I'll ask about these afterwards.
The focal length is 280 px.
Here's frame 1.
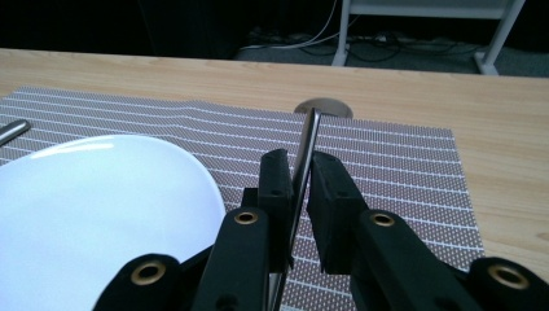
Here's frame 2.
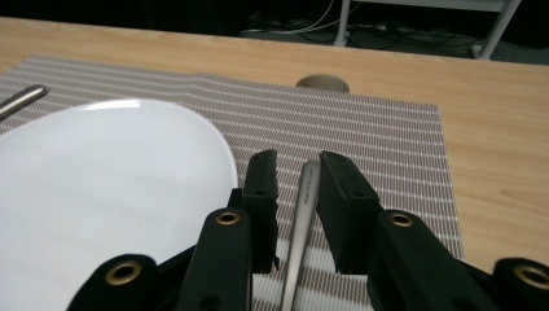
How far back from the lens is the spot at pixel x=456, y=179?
The spot at pixel x=456, y=179 appears at a camera distance of 185 mm.
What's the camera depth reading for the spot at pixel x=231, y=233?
The distance between the lens and the spot at pixel x=231, y=233 is 63 mm.
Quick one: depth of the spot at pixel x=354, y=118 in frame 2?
The spot at pixel x=354, y=118 in frame 2 appears at a camera distance of 231 mm.
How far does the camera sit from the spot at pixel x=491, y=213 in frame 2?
The camera's distance to the spot at pixel x=491, y=213 in frame 2 comes out to 167 mm.
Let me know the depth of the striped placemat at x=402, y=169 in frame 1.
The striped placemat at x=402, y=169 in frame 1 has a depth from the camera of 191 mm.
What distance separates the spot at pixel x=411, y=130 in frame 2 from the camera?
The spot at pixel x=411, y=130 in frame 2 lies at roughly 218 mm from the camera.
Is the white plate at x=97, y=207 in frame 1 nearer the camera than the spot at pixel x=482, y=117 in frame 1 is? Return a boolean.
True
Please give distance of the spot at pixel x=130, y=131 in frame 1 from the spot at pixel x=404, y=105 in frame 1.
The spot at pixel x=404, y=105 in frame 1 lies at a distance from the spot at pixel x=130, y=131 in frame 1 of about 239 mm.
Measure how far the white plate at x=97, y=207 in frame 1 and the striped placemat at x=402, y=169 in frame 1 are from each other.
Going straight from the white plate at x=97, y=207 in frame 1 to the striped placemat at x=402, y=169 in frame 1 covers 204 mm.
